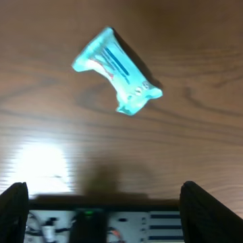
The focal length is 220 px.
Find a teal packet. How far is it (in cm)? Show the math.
Location: (117, 69)
Edge pixels: (88, 44), (147, 102)
Apparent size = √((147 − 88)² + (102 − 44)²) = 83 px
Real size ≈ 12.0 cm
Depth = focal length × real size ÷ apparent size = 220 × 12.0 ÷ 83 = 31.8 cm
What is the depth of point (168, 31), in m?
0.340
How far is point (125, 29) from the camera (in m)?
0.335
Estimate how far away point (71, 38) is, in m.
0.330
